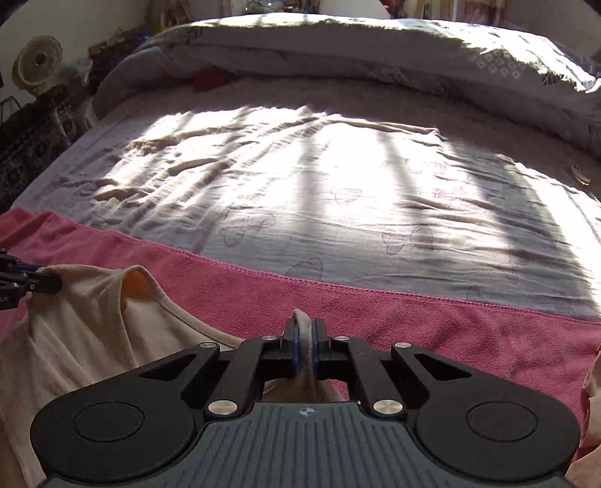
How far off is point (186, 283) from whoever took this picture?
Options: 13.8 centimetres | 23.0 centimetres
23.0 centimetres
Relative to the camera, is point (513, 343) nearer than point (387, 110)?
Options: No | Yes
Yes
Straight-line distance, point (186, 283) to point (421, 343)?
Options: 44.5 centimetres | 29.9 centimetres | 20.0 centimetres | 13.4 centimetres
20.0 centimetres
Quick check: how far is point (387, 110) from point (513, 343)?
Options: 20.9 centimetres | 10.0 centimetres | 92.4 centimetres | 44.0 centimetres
44.0 centimetres
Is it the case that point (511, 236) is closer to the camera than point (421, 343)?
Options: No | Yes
No
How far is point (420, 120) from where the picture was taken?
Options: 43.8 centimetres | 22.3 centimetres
43.8 centimetres
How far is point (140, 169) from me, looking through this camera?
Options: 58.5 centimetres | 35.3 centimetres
35.3 centimetres
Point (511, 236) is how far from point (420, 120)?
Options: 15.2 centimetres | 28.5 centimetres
28.5 centimetres
